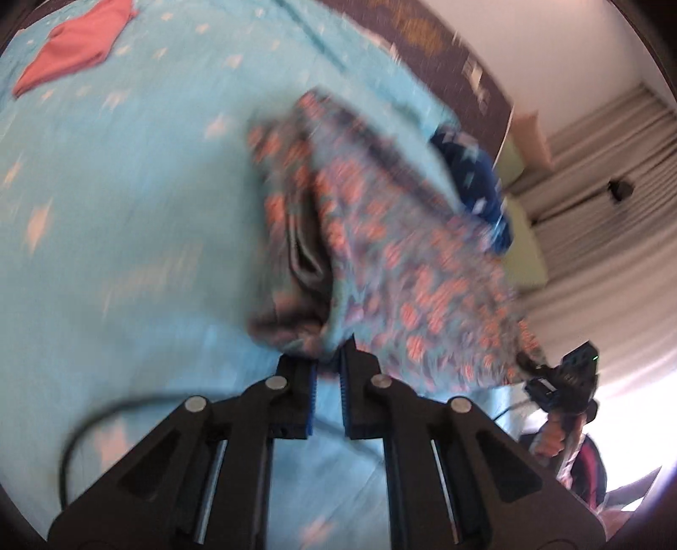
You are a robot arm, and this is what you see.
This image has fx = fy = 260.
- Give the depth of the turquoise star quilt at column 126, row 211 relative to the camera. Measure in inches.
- 4.1 in
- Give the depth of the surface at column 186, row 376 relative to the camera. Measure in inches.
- 3.7 in
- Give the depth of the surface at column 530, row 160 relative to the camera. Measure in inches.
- 43.2 in
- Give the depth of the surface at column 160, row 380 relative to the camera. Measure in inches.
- 3.4 in
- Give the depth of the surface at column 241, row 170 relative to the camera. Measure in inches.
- 6.1 in
